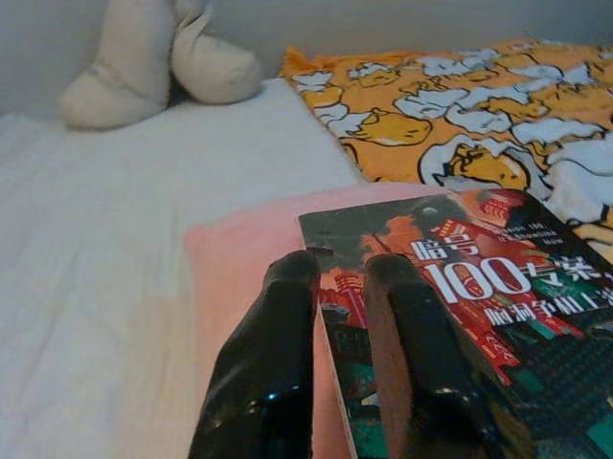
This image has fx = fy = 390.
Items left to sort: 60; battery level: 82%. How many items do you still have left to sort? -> 60 items
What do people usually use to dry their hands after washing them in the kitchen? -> A kitchen towel
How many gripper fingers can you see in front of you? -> Two fingers
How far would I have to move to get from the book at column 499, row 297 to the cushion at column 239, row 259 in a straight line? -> That's roughly 15.9 centimeters.
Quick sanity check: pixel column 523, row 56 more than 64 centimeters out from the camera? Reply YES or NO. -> YES
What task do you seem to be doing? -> I seem to be reaching to pick up a book.
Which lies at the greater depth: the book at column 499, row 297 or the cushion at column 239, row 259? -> The cushion sits farther back.
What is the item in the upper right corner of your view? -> It is an orange fabric item with a white and yellow cartoon pattern.
